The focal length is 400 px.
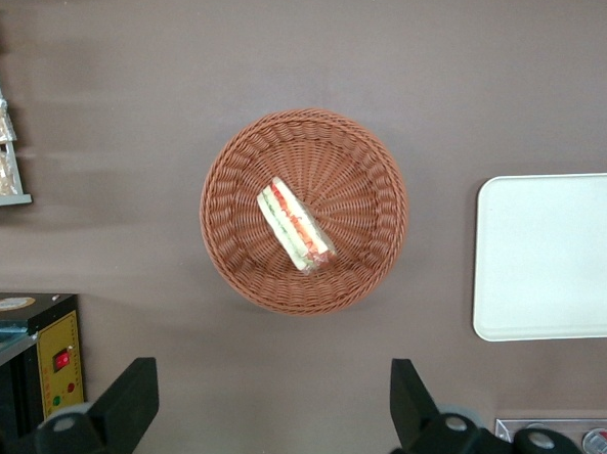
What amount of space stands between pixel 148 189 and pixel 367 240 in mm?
343

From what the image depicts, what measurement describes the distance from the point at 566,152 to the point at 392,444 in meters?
0.549

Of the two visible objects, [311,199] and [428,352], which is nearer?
[311,199]

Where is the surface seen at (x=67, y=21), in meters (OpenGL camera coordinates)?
(-0.340, 0.295, -0.579)

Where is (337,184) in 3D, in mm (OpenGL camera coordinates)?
(50, 63, -591)

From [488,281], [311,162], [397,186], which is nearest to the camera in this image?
[397,186]

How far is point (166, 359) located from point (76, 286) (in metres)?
0.185

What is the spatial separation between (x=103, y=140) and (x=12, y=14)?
209mm

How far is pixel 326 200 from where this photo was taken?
595 mm

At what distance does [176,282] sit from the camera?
2.067 feet

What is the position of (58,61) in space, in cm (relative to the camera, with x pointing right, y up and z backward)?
(-35.7, 24.1, -58.6)

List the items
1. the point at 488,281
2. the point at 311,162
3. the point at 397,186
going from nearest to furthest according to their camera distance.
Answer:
the point at 397,186
the point at 311,162
the point at 488,281

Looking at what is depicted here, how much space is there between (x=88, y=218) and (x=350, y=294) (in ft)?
1.378

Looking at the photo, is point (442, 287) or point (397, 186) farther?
point (442, 287)

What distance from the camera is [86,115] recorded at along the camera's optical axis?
1.954 ft

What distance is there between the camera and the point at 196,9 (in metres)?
0.575

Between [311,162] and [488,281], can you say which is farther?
[488,281]

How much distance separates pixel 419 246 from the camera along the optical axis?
620 mm

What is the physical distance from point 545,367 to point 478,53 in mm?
513

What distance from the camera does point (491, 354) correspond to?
0.643m

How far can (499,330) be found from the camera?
636 mm

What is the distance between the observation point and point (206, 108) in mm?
594

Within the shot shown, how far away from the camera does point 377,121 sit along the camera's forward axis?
0.594 metres
